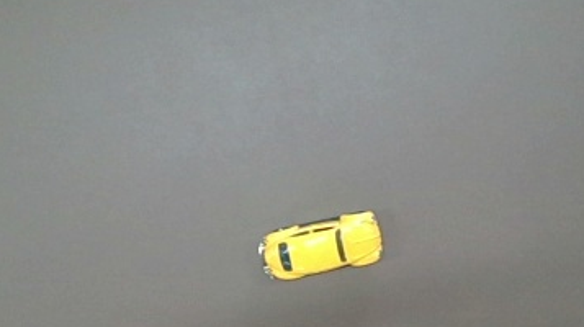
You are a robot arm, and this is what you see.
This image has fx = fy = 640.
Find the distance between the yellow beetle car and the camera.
~55.0 centimeters.
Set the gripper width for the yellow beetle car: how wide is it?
~4.3 centimeters.
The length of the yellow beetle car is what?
~10.6 centimeters.
